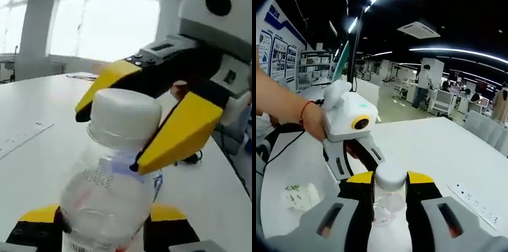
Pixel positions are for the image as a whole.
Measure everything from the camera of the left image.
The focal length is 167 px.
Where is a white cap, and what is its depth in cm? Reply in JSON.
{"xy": [122, 113], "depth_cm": 6.8}
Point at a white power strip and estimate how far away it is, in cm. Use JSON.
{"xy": [7, 148], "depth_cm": 32.2}
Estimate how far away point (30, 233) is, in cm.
7.0
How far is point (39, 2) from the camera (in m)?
2.196
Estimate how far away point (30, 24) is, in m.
2.406
